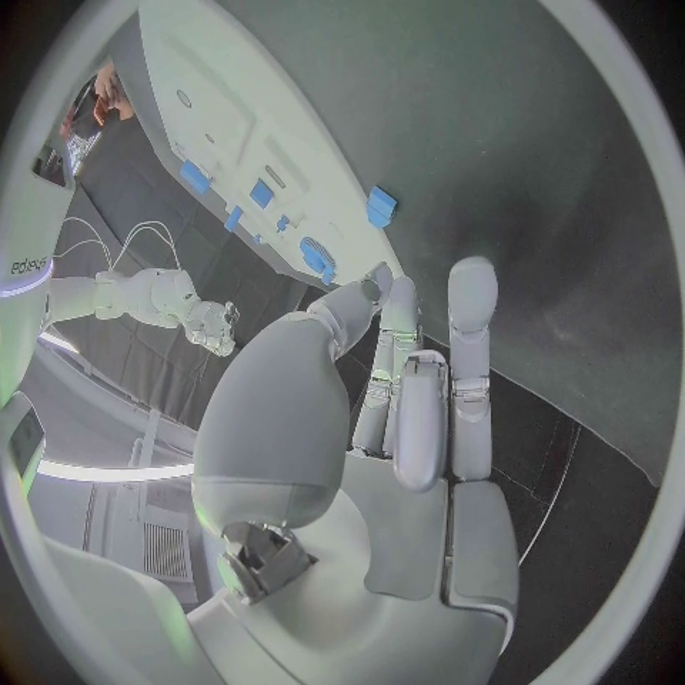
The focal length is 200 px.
How much distance separates the camera from pixel <241, 266>? Tell me briefly.
The camera is separated from pixel <241, 266> by 42.6 inches.
Tell which is farther away: pixel <180, 403> or pixel <204, 281>. Answer in a sentence.
Of pixel <180, 403> and pixel <204, 281>, the one with the larger depth is pixel <180, 403>.
How far apart, point to point, are pixel <180, 403> and pixel <461, 241>? Tell me briefly.
The distance of pixel <180, 403> from pixel <461, 241> is about 68.4 inches.
Please tell me the depth of pixel <461, 241> as seen from the camera. Tell me briefly.
The image puts pixel <461, 241> at a depth of 4.3 inches.
i need the depth for pixel <243, 271>
Answer in a sentence.
From where the picture was taken, pixel <243, 271> is about 43.4 inches away.
What's the depth of pixel <200, 274> in this frame? Tell me briefly.
The camera is separated from pixel <200, 274> by 35.6 inches.
How far into the scene is pixel <344, 169>, counting from the camera? Tell me briefly.
The depth of pixel <344, 169> is 4.7 inches.
How far is pixel <200, 274> located from pixel <344, 169>? Answer in a sentence.
In the real scene, pixel <200, 274> and pixel <344, 169> are separated by 46.2 inches, point to point.
